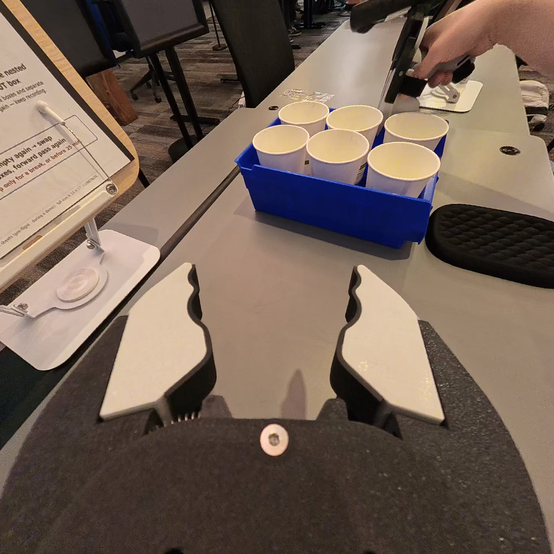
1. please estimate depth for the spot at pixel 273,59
1.067 m or so.
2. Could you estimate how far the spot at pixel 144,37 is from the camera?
0.607 m, roughly.
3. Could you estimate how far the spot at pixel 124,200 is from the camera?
The spot at pixel 124,200 sits about 1.713 m away.
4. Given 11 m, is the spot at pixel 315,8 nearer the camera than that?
yep
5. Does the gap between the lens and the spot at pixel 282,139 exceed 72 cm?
nope
